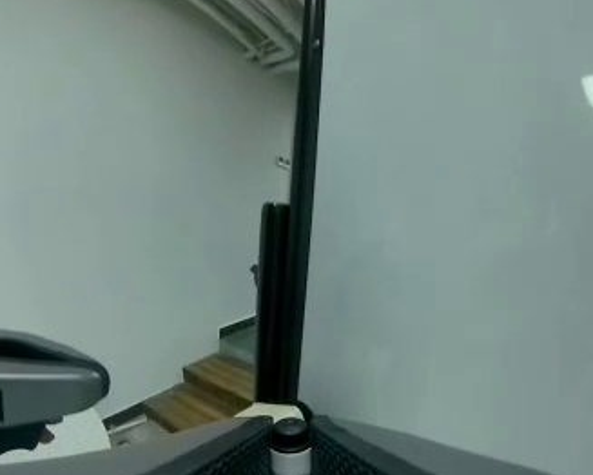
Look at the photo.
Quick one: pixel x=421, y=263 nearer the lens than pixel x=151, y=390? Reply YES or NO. YES
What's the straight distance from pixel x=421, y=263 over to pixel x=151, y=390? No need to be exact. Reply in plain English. Estimated: 1.91 metres.
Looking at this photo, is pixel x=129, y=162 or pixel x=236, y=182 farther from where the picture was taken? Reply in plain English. The more distant is pixel x=236, y=182.
